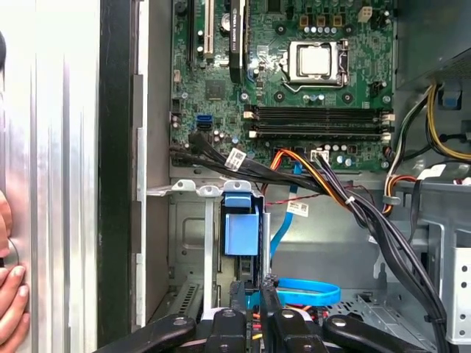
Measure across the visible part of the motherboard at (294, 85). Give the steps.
Actual size ~ 24.4 cm
Edge pixels: (172, 85), (392, 85)
Size in pixels = 392 - 172 = 220 px
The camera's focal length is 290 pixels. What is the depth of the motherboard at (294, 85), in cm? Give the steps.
Depth = focal length * actual size / size in pixels = 290 * 24.4 / 220 = 32.2 cm
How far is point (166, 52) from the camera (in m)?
0.314
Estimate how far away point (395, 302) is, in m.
0.311
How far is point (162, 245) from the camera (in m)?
0.309
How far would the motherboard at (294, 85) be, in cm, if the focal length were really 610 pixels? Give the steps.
Depth = focal length * actual size / size in pixels = 610 * 24.4 / 220 = 67.7 cm
